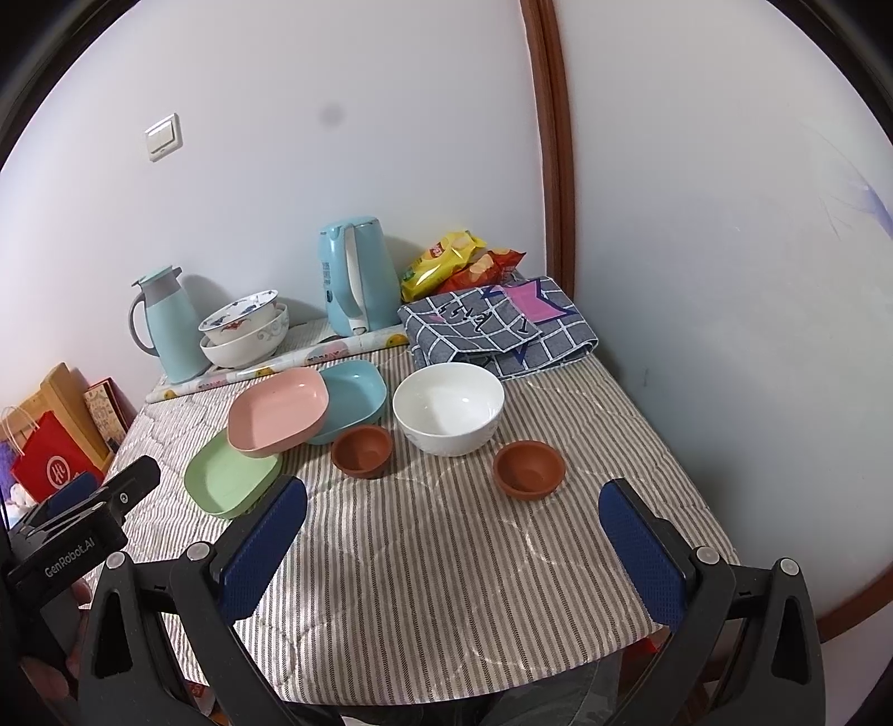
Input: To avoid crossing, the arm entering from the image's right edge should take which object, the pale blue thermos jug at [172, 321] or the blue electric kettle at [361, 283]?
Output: the blue electric kettle
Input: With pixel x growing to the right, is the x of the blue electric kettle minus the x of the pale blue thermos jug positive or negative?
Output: positive
